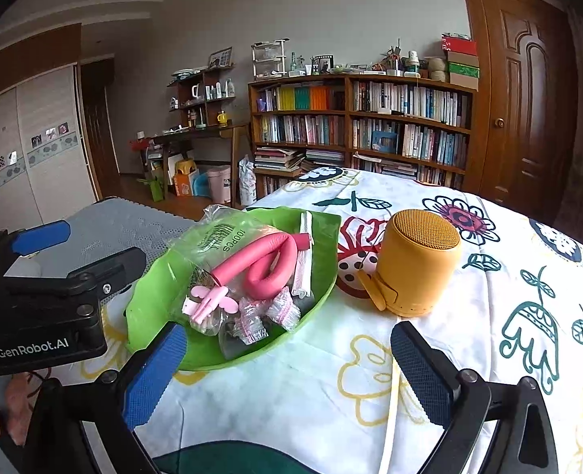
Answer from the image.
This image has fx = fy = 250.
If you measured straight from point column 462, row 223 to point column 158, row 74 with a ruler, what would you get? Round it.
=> 356cm.
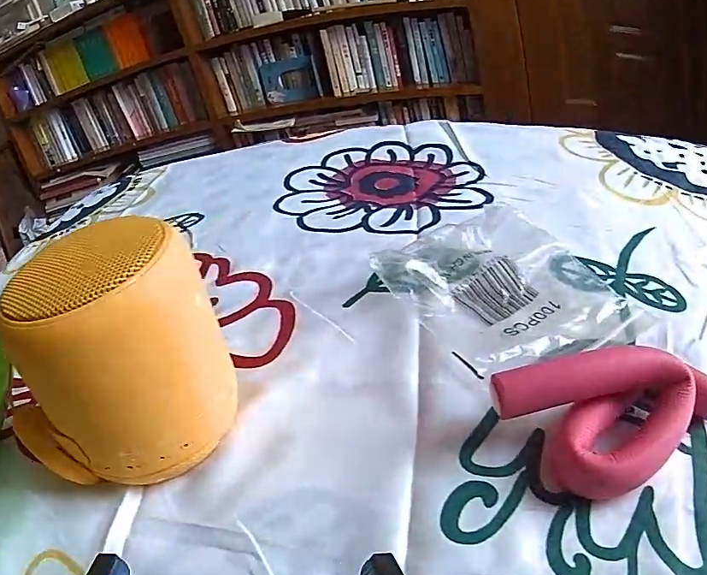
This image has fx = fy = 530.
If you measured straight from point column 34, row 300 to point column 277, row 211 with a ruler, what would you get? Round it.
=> 22cm.
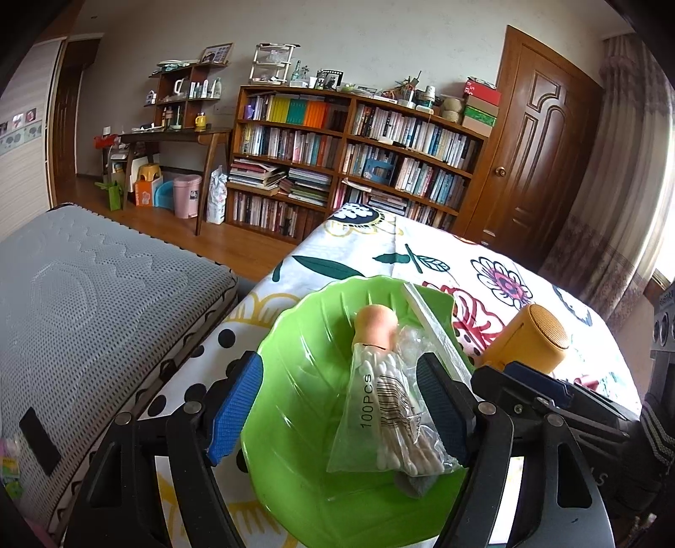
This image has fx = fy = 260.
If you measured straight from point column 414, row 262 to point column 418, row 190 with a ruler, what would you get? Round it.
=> 128cm.
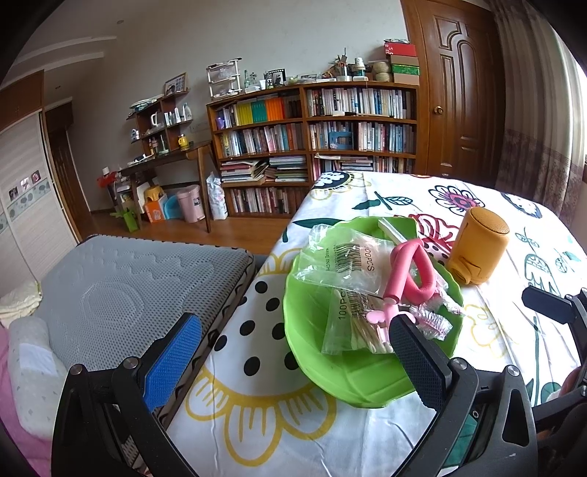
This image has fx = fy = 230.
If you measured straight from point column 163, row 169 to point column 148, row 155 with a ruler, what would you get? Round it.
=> 30cm.
